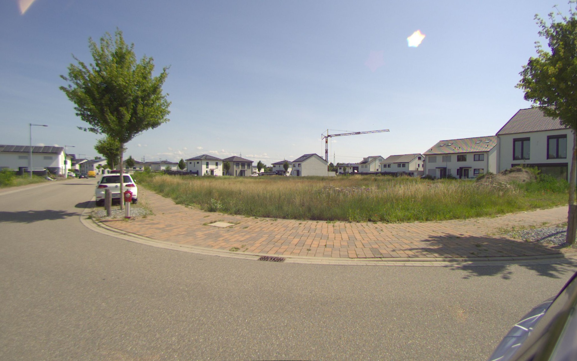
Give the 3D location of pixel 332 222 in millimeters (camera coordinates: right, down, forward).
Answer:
(1438, 1306, 8912)

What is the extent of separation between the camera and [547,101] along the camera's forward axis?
26.4ft

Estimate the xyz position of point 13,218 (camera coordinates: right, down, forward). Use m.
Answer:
(-9.05, 1.32, 9.97)

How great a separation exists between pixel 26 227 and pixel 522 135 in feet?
140

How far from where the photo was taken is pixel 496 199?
1248 cm

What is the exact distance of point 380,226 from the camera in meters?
8.35

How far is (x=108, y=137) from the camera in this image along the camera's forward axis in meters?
11.0

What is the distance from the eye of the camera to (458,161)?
210ft

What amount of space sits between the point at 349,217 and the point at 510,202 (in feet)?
27.5

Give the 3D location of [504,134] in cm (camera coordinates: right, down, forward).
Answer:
(2574, -477, 3491)

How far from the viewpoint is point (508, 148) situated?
34.6 metres

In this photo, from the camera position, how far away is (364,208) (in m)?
9.81

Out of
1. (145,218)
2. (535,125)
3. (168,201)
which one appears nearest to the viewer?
(145,218)

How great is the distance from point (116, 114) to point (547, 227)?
46.1 ft

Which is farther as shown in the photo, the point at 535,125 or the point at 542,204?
the point at 535,125

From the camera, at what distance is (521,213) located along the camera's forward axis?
35.2ft

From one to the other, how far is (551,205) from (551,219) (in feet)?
14.5

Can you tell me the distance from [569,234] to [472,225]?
1.97 metres

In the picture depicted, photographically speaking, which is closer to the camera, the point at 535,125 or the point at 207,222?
the point at 207,222

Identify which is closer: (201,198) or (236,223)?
(236,223)

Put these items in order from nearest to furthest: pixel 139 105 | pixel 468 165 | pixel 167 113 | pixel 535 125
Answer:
pixel 139 105
pixel 167 113
pixel 535 125
pixel 468 165

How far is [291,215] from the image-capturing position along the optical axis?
9728 millimetres

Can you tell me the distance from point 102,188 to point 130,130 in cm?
411
